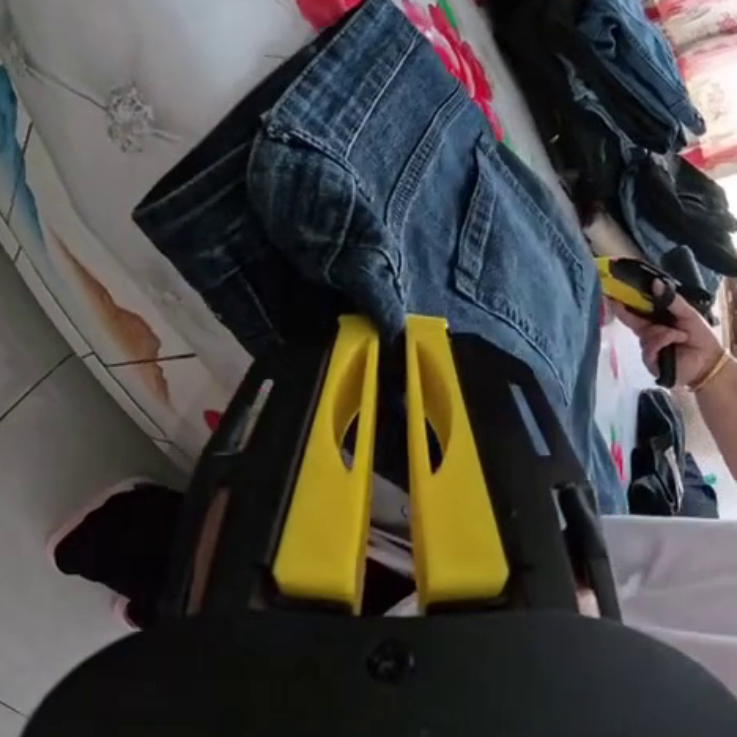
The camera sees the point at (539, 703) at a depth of 1.8 in.
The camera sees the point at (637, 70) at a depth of 21.5 in.
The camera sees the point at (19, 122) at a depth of 11.2 in.
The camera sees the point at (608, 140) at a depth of 26.6 in.
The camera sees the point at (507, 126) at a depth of 22.0 in.
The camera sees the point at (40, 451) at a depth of 31.2 in.
